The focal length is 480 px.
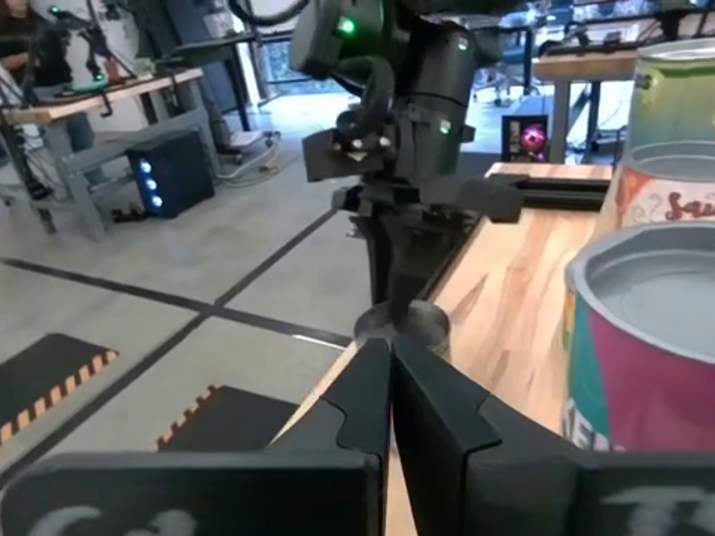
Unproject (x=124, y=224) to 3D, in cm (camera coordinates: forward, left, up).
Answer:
(327.6, 161.7, 30.4)

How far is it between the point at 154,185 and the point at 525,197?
9.533 ft

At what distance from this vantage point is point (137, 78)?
3.27 m

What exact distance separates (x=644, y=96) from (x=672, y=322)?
24.5 cm

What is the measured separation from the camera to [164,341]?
199.3cm

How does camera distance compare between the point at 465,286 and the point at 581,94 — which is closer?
the point at 465,286

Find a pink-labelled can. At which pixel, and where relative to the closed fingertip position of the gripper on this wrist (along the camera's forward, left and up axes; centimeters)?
(694, 358), offset (-1.6, -5.8, 0.3)

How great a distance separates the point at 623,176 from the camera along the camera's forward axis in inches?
9.89

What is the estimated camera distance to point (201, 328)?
2.04 metres

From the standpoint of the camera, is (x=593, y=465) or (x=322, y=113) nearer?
(x=593, y=465)

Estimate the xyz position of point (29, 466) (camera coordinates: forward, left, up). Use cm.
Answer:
(148.5, 105.2, -63.6)

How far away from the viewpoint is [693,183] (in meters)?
0.23

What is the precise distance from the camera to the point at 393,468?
1.139ft

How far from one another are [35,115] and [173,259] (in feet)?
3.66

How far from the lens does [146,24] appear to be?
3662mm

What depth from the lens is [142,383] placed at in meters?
1.78

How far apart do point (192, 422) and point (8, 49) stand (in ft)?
9.48

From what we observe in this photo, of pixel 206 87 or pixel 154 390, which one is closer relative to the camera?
pixel 154 390
